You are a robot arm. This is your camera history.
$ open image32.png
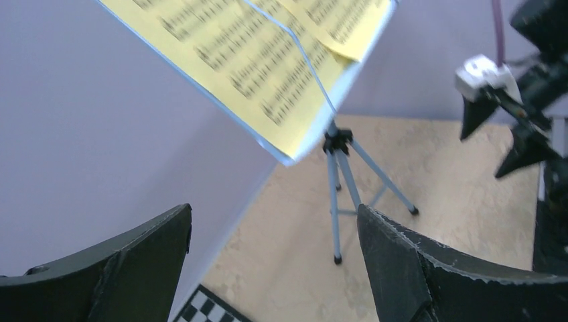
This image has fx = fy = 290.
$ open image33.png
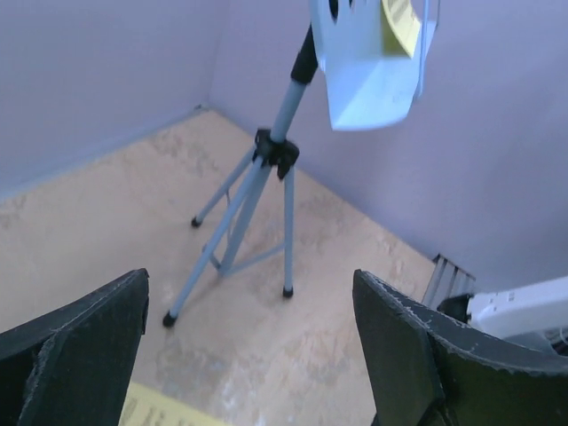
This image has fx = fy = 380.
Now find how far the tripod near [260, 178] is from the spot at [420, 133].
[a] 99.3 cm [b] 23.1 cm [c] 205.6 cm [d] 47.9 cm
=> [d]
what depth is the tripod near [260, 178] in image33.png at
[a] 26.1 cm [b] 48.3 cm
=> [b]
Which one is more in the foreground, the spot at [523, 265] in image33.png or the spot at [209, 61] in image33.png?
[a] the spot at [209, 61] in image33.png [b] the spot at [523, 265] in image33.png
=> [b]
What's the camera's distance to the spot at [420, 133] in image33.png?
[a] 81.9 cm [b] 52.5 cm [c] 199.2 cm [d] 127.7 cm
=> [a]
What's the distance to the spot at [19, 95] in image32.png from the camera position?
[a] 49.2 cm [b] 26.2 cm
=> [a]
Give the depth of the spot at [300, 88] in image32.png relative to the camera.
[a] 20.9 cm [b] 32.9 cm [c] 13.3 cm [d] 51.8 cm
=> [b]
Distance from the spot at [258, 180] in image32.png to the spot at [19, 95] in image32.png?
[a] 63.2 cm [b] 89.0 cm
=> [a]
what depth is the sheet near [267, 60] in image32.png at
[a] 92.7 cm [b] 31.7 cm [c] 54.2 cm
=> [b]
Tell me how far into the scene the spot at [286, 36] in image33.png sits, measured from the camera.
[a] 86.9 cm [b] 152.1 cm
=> [a]
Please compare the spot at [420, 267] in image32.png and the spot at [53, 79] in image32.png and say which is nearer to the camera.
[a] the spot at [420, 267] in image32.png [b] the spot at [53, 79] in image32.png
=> [a]
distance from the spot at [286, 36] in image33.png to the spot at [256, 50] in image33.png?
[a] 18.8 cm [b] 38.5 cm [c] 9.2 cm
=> [c]
